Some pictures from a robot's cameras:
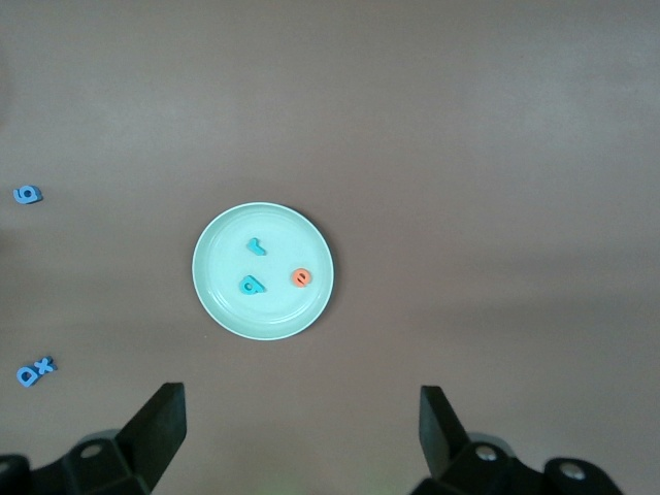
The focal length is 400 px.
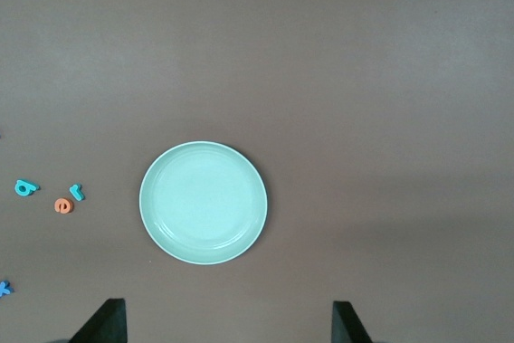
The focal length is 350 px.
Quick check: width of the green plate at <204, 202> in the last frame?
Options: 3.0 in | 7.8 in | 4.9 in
7.8 in

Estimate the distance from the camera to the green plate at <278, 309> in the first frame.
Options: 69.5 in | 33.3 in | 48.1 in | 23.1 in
23.1 in

